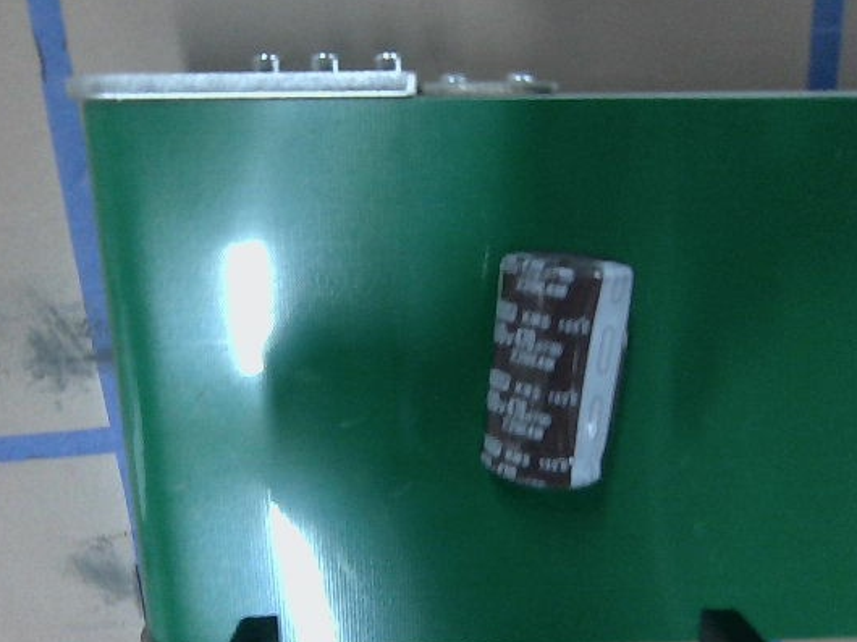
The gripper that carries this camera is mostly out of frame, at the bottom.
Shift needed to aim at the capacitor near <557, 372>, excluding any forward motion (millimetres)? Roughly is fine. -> Right: 20 mm / up: 53 mm
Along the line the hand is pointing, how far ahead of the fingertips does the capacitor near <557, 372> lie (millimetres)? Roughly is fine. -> 31 mm
